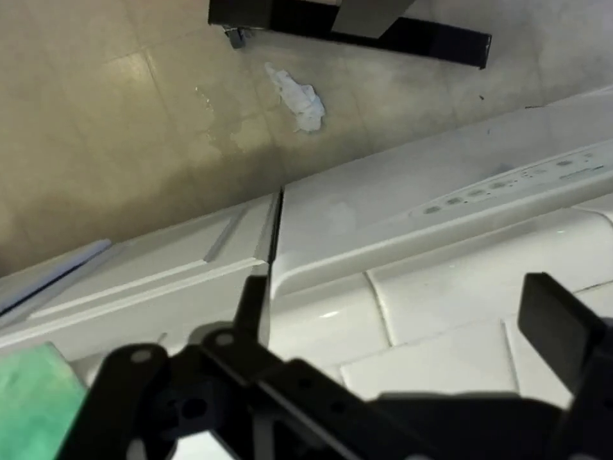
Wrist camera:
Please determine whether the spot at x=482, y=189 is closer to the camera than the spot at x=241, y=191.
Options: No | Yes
Yes
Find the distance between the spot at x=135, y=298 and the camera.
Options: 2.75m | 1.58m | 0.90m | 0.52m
0.52m
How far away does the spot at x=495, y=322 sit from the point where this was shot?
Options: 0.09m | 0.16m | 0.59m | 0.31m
0.31m
